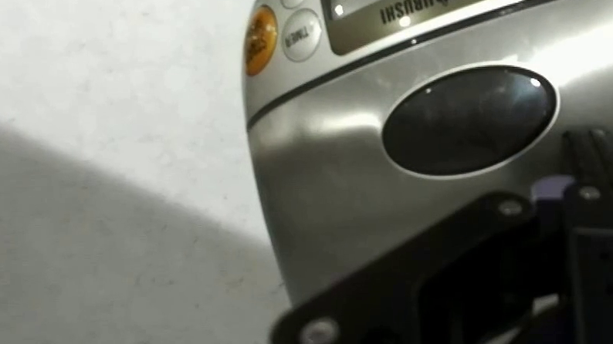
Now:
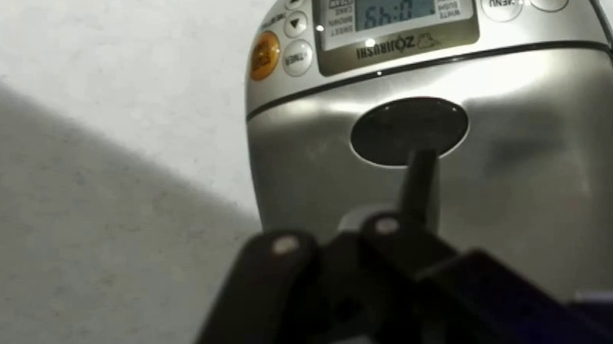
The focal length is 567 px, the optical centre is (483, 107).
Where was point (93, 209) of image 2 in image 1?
[121, 262]
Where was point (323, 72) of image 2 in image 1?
[337, 49]
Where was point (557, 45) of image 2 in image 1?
out of view
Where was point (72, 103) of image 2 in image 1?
[87, 143]
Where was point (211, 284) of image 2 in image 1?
[256, 340]
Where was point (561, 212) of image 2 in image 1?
out of view
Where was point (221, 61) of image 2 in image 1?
hidden
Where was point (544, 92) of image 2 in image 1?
out of view
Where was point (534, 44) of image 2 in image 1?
out of view
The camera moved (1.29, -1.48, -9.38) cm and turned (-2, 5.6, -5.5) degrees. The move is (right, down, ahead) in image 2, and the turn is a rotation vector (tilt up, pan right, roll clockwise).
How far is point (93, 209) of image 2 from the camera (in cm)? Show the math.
Match in image 1: (121, 262)
Lens distortion: small
Without the rotation = (121, 262) rotated by (2, -5.6, 5.5) degrees = (27, 211)
Disparity in x = 27 − 93 = -66 px
Pixels from centre = 27 − 483 = -456 px
Depth = (focal length × move right − pixels from centre × move ahead) / disparity = (567 × 1.29 − (-456) × (-9.38)) / (-66) = (731.43 − 4277.28) / (-66) = -3545.85 / (-66) = 53.7 cm
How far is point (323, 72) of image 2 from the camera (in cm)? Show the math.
Match in image 1: (337, 49)
Lens distortion: small
Without the rotation = (337, 49) rotated by (2, -5.6, 5.5) degrees = (283, 10)
Disparity in y = 10 − 72 = -62 px
Pixels from centre = 10 − 107 = -97 px
Depth = (focal length × move down − pixels from centre × move ahead) / disparity = (567 × (-1.48) − (-97) × (-9.38)) / (-62) = (-839.16 − 909.86) / (-62) = -1749.02 / (-62) = 28.2 cm
